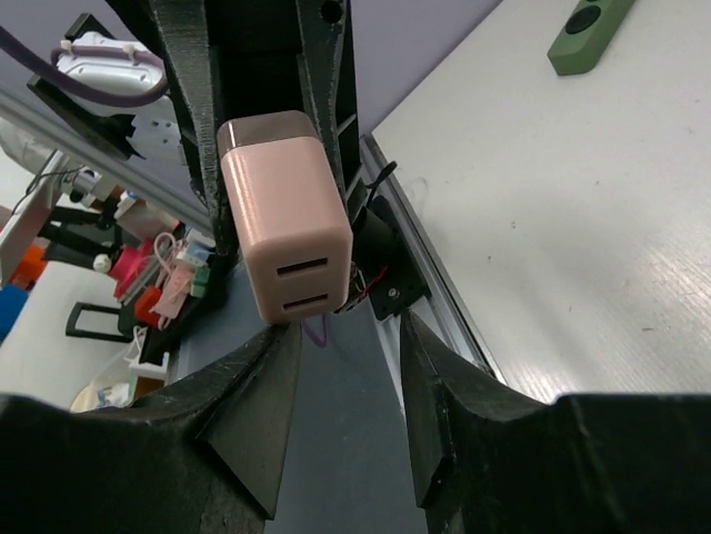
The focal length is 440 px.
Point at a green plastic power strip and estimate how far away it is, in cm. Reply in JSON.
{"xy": [581, 43], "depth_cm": 45.2}
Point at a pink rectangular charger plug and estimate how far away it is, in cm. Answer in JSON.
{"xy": [294, 234], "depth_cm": 9.5}
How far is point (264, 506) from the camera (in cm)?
10.1
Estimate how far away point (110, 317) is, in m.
1.632
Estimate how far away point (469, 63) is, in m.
0.643
